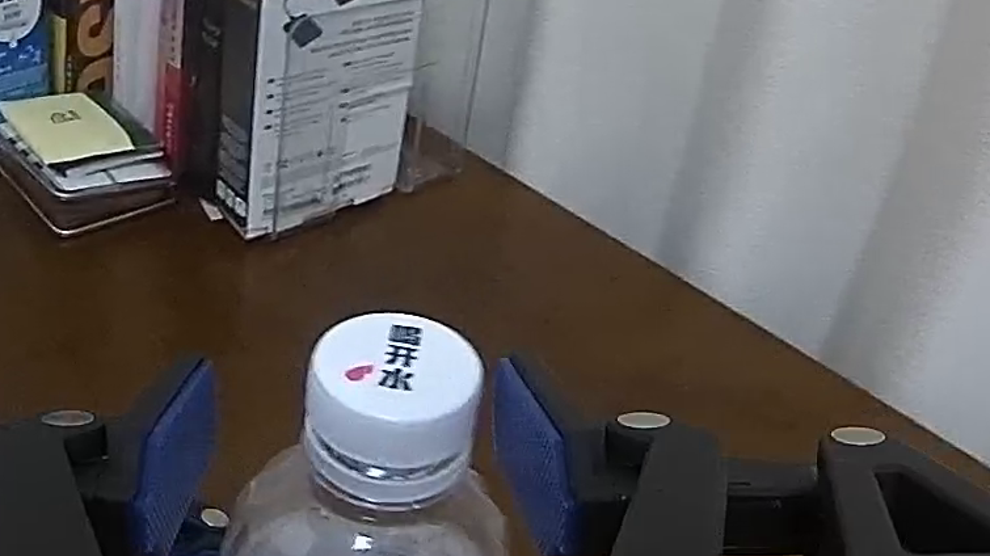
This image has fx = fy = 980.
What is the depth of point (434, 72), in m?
0.532
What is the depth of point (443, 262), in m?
0.515
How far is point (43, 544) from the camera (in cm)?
7.1
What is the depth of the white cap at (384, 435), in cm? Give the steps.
Actual span ≈ 3.3 cm
Opposite edges: (373, 503), (405, 313)
Span in the image = √((405 − 373)² + (503 − 313)²) = 193 px
Distance = focal length × actual span ÷ span in the image = 980 × 3.3 ÷ 193 = 16.8 cm
